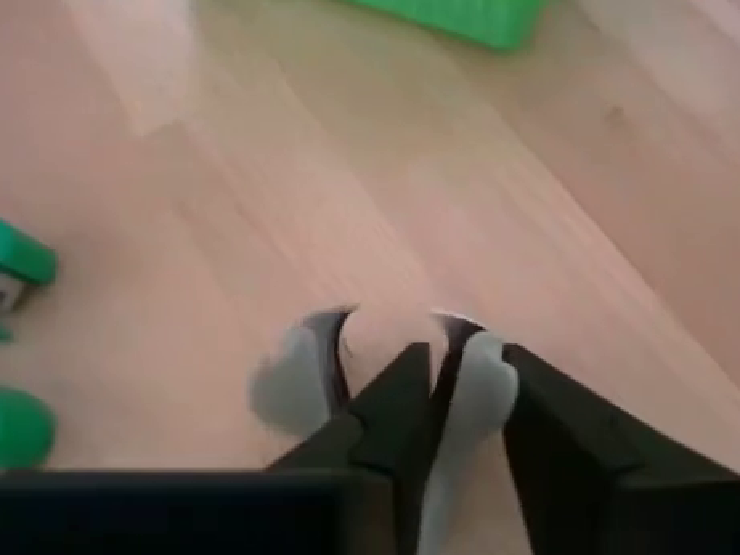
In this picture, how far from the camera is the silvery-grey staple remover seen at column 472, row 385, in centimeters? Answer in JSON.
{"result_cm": 11.9}
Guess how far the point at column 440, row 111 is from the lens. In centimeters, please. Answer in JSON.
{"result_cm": 15.5}
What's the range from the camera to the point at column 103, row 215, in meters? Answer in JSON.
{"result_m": 0.150}
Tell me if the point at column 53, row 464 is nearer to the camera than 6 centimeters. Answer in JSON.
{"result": false}
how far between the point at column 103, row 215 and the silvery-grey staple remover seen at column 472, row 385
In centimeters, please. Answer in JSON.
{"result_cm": 11.0}
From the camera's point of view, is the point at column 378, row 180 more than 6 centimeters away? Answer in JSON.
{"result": true}
